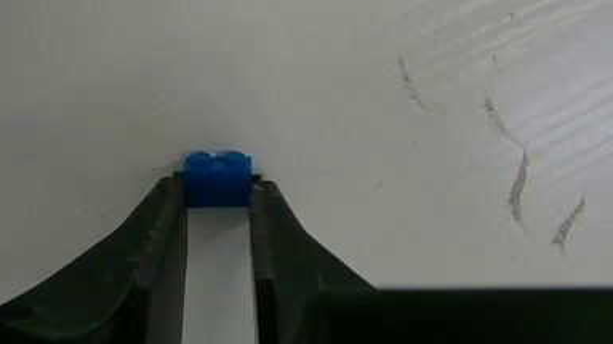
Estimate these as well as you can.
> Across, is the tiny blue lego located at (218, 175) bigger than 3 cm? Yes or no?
no
